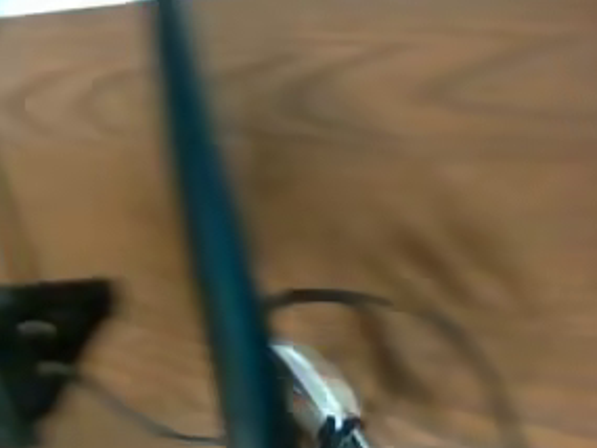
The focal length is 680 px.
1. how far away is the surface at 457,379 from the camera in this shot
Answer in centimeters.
43.3 centimeters from the camera.
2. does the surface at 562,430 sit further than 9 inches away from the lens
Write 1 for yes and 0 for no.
1
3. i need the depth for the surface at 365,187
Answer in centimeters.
Somewhere near 49.6 centimeters.
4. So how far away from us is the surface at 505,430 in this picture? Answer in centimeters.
Depth: 41.5 centimeters.
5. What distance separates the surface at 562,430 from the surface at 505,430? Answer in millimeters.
33 millimeters
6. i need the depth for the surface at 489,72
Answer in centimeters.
Maybe 49.1 centimeters.
